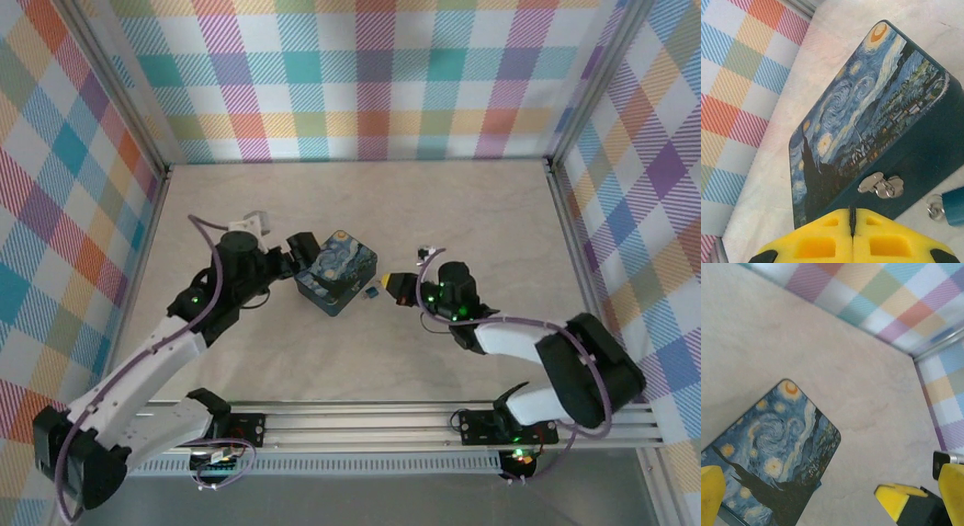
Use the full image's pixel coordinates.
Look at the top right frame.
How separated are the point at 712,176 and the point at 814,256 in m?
0.682

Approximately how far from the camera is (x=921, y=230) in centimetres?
19.5

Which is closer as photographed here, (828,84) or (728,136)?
(828,84)

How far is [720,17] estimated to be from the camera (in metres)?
0.674

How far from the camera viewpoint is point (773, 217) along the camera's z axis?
1.420 ft

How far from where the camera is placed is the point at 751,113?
72.0cm

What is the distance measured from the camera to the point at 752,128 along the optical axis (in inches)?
28.48

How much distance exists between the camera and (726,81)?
684mm

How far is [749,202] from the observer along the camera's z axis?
1.860 ft

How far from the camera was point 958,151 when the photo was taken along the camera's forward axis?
0.171 m

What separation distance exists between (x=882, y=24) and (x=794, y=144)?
156 mm

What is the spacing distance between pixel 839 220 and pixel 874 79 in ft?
0.454

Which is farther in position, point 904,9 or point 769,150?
point 769,150

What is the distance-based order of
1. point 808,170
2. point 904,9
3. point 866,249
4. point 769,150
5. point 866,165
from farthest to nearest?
point 769,150 → point 904,9 → point 808,170 → point 866,165 → point 866,249

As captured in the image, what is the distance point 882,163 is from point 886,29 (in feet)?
0.393

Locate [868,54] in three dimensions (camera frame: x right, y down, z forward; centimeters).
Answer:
(3.2, -7.0, 21.9)

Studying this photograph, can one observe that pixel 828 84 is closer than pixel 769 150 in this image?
Yes

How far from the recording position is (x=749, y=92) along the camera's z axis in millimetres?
716

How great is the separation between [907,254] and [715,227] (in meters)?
0.738

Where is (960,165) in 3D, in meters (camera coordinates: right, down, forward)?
(0.100, 0.026, 0.183)

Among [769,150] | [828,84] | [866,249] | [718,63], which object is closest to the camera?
[866,249]

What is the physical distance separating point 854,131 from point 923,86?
0.064 m

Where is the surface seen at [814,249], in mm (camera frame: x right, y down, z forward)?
(-5, 36, 74)
